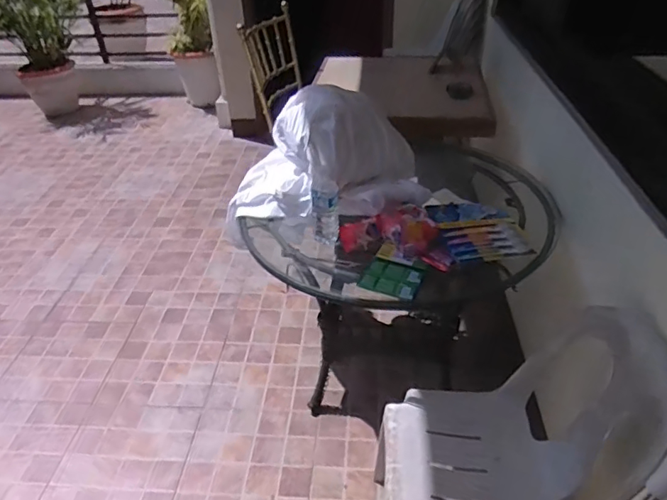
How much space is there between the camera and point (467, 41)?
8.447 feet

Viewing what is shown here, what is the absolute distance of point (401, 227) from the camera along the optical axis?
4.162 ft

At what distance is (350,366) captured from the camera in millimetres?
1980

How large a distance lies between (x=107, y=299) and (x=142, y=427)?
77.7 cm

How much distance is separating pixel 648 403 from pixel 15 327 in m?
2.281

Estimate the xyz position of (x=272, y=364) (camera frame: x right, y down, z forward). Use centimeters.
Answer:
(-23.3, 43.6, 196.3)

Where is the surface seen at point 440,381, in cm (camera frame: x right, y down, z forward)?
(33.8, 41.6, 163.2)

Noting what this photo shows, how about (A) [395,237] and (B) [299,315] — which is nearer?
(A) [395,237]

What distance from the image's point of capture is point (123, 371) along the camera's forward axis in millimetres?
1947

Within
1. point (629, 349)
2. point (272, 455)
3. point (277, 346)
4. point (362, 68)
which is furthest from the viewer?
point (362, 68)

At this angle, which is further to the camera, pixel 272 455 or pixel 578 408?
pixel 272 455

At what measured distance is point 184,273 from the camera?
2.426 meters

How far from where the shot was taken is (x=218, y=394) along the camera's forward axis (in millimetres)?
1859

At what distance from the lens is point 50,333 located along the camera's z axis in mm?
2139

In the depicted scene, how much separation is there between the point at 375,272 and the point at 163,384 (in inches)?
42.53

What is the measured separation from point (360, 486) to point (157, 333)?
104.4 cm

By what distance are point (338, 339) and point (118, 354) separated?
0.931m

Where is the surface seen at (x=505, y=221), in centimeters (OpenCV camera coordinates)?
(46.0, -7.5, 137.9)

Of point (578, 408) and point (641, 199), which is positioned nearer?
point (641, 199)

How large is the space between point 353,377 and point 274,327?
40.9 cm

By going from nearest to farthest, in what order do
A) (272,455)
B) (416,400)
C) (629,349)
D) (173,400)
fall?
(629,349), (416,400), (272,455), (173,400)

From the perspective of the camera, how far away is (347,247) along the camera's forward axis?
1302 millimetres

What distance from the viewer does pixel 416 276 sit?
1219 mm
